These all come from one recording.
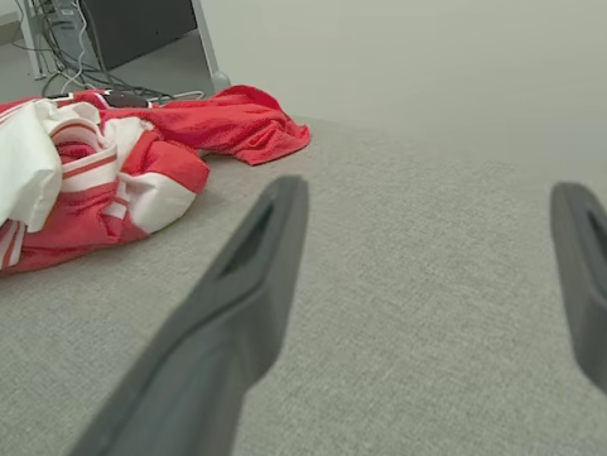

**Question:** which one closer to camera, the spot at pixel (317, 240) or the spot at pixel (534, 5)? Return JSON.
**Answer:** {"answer": "spot at pixel (317, 240)"}

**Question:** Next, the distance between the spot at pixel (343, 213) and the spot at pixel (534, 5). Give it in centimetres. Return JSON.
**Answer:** {"answer_cm": 40}

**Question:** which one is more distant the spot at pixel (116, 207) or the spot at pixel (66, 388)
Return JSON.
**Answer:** {"answer": "spot at pixel (116, 207)"}

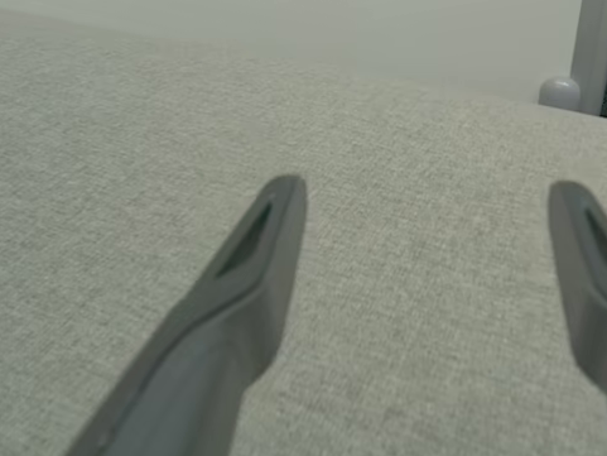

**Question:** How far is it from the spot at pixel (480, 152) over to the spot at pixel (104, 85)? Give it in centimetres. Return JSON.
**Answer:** {"answer_cm": 19}

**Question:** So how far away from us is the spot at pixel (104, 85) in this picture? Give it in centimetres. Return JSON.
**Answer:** {"answer_cm": 32}

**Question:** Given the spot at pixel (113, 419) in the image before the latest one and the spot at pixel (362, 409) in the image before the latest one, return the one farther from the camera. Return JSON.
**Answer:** {"answer": "spot at pixel (362, 409) in the image before the latest one"}

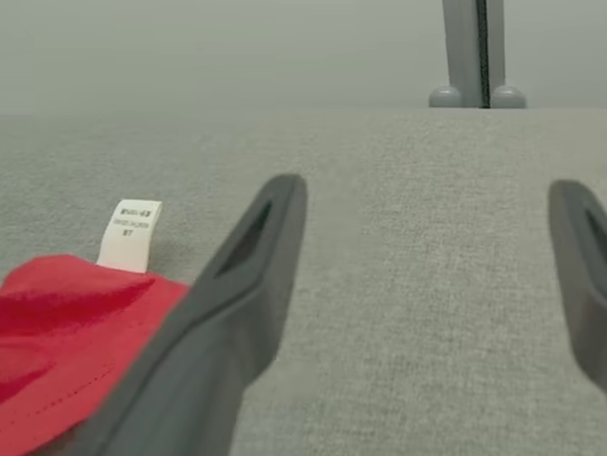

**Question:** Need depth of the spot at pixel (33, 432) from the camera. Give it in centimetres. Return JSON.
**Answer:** {"answer_cm": 21}

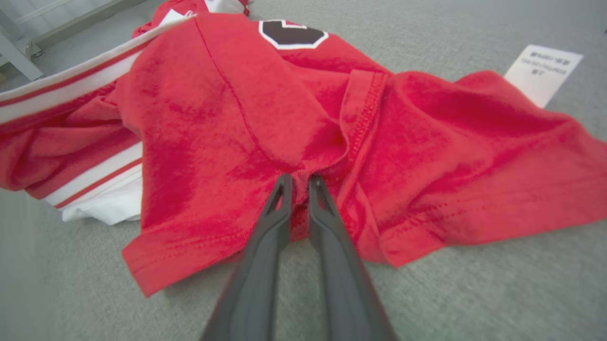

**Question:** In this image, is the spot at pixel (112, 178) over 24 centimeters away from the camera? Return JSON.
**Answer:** {"answer": false}

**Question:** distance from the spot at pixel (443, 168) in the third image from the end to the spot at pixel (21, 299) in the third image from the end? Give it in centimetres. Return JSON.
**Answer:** {"answer_cm": 15}

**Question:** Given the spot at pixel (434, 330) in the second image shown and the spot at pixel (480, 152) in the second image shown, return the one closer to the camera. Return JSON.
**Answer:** {"answer": "spot at pixel (434, 330) in the second image shown"}

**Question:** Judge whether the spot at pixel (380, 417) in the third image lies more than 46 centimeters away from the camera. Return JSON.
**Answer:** {"answer": false}

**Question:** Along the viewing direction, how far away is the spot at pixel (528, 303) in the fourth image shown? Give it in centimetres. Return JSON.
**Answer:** {"answer_cm": 8}

